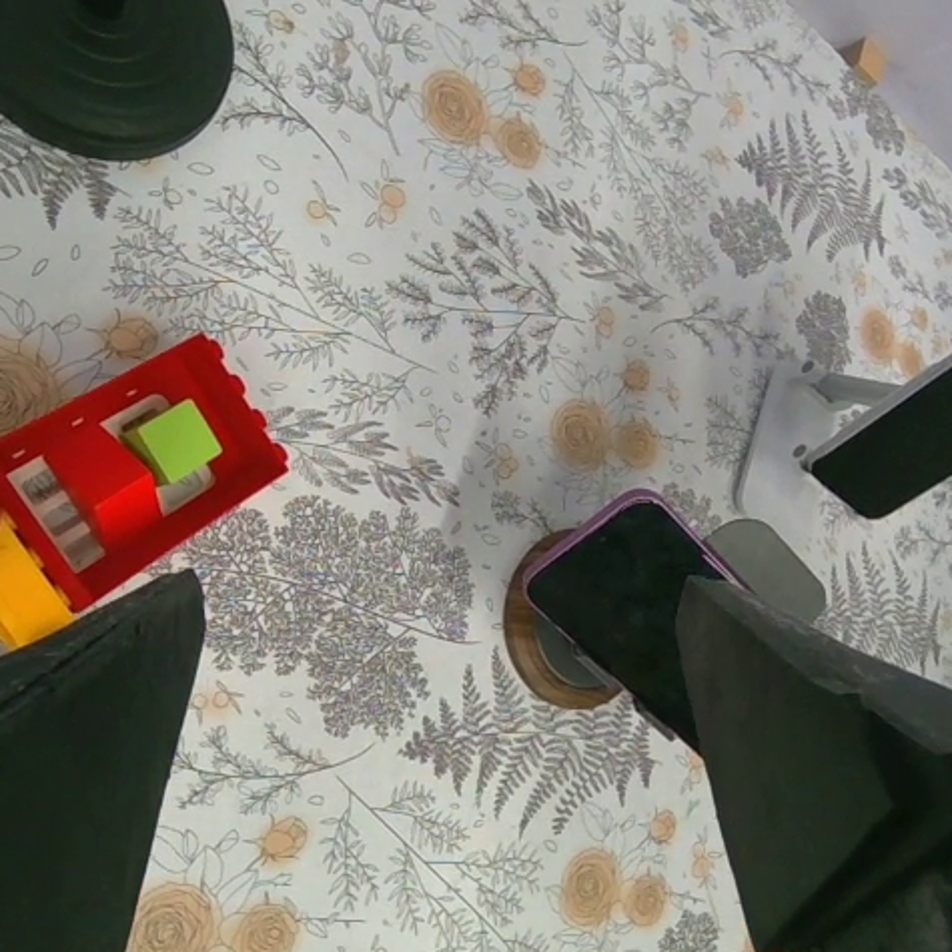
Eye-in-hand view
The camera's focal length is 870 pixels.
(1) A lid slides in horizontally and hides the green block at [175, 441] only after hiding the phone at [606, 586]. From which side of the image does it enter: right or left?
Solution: Right.
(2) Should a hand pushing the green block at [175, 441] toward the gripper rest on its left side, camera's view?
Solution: Yes.
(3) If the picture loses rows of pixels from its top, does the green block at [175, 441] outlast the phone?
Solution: No.
